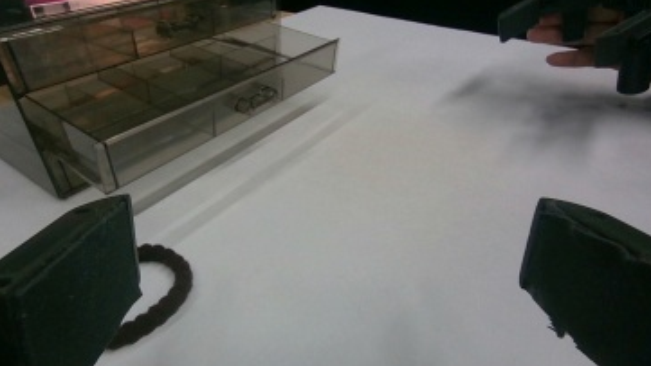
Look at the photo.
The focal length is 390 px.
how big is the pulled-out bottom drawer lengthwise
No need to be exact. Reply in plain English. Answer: About 23 cm, I think.
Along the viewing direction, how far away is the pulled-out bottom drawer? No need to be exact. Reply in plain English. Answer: 27 cm, roughly.
